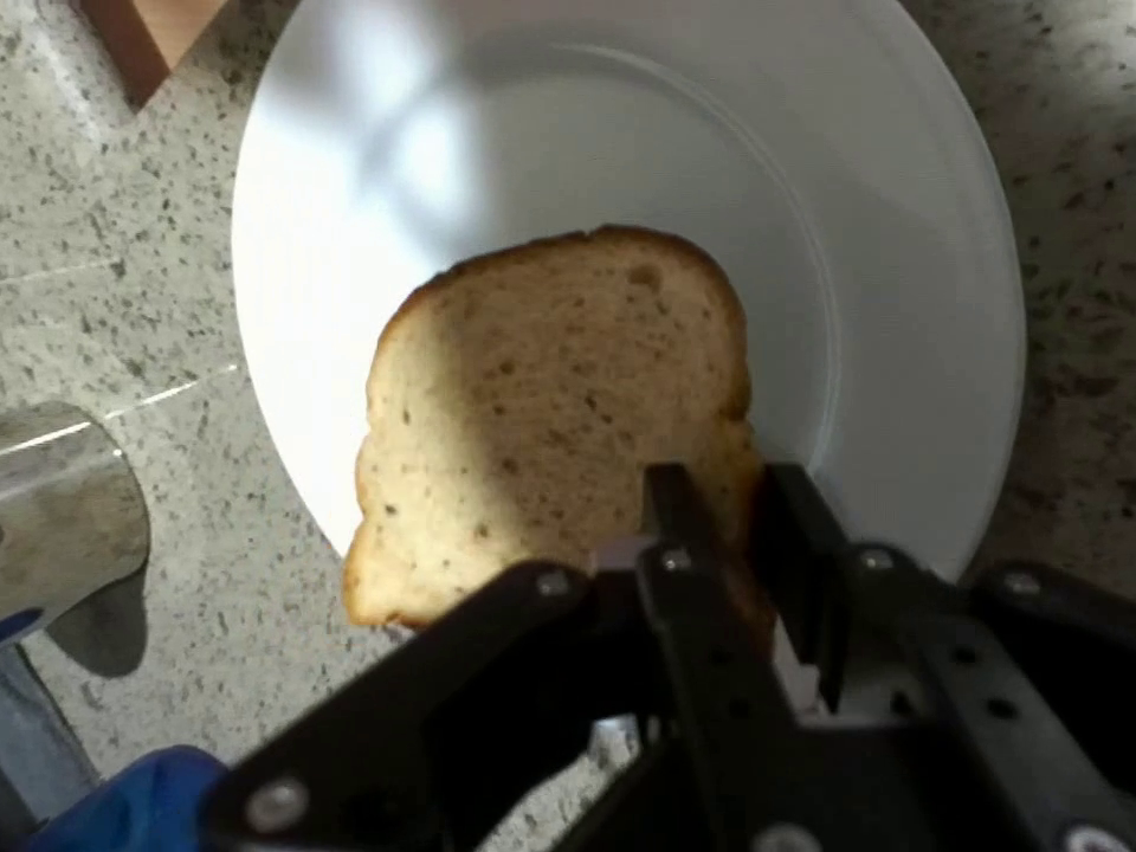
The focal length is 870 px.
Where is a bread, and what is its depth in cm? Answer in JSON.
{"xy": [561, 368], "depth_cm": 16.8}
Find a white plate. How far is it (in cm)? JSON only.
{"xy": [471, 126], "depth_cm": 22.4}
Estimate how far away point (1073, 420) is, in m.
0.190
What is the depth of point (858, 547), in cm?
13.0
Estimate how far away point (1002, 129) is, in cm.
18.0
